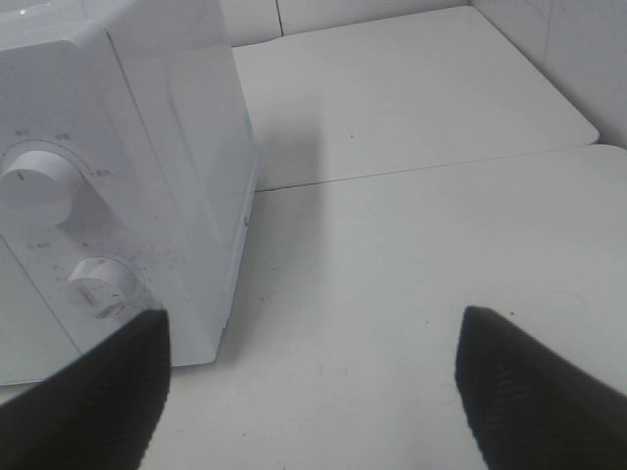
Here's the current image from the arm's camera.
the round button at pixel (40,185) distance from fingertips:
19.3 centimetres
